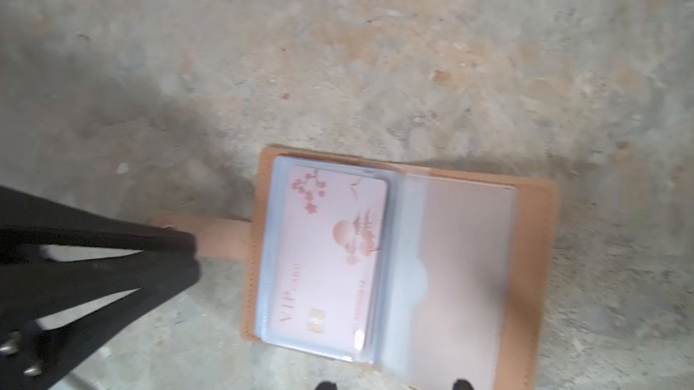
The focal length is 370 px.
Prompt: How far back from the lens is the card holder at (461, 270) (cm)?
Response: 17.6cm

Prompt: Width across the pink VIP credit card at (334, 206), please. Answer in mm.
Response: 54mm

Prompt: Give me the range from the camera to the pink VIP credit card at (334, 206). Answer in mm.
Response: 191mm

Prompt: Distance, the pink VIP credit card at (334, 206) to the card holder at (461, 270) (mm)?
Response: 71mm

